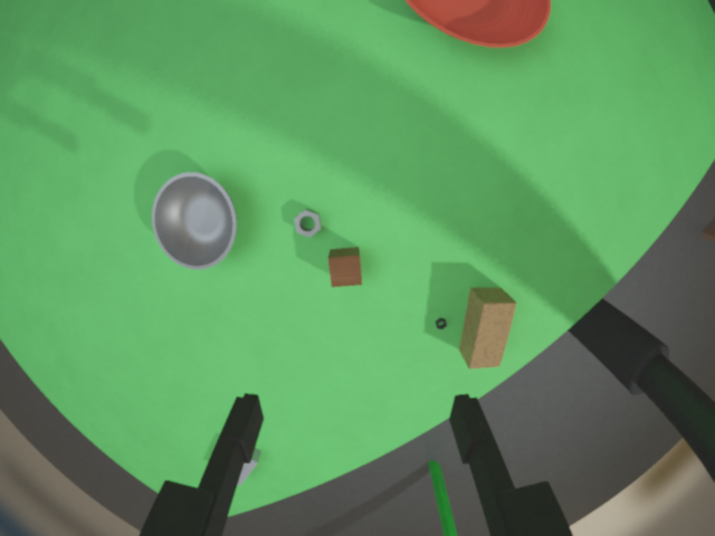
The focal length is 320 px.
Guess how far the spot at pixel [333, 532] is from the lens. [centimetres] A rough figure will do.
Approx. 195 centimetres.

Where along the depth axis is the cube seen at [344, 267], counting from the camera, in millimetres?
Approx. 243 millimetres.

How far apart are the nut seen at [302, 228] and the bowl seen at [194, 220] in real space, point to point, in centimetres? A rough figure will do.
Approx. 10 centimetres.

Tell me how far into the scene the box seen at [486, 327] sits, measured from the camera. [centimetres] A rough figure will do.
Approx. 25 centimetres.

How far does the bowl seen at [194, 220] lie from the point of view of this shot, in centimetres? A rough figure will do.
Approx. 25 centimetres.

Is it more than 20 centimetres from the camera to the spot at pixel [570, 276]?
Yep.

